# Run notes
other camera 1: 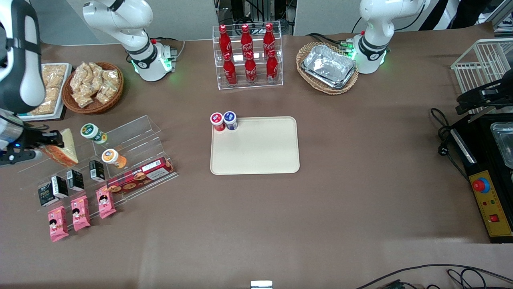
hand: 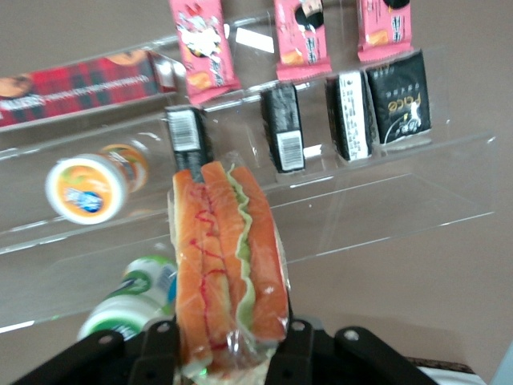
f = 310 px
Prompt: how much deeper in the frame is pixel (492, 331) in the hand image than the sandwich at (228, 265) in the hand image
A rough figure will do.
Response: ~38 cm

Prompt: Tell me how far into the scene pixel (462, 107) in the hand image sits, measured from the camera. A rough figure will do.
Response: ~40 cm

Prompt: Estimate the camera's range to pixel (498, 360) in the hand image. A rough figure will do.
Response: ~53 cm

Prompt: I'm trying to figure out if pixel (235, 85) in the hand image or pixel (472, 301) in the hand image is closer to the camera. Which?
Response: Pixel (235, 85) in the hand image

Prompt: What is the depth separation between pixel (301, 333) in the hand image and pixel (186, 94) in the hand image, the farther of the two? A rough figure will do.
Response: ~27 cm

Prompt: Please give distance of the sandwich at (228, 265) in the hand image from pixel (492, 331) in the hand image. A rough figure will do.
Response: ~58 cm

